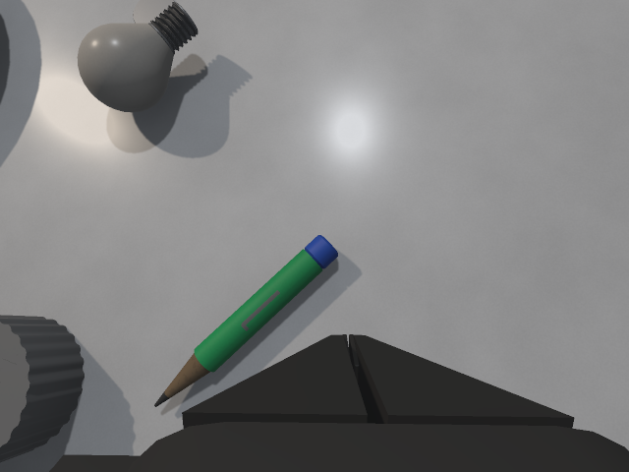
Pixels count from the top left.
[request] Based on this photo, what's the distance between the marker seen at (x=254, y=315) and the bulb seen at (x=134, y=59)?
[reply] 4.8 in
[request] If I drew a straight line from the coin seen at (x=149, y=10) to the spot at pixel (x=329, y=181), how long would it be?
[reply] 5.8 in
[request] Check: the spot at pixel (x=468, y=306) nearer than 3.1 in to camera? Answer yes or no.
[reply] no
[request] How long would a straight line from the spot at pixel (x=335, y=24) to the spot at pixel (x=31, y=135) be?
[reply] 6.8 in
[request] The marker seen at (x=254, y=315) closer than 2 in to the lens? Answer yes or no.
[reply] no
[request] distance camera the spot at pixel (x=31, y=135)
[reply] 7.7 in
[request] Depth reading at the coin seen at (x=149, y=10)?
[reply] 8.1 in
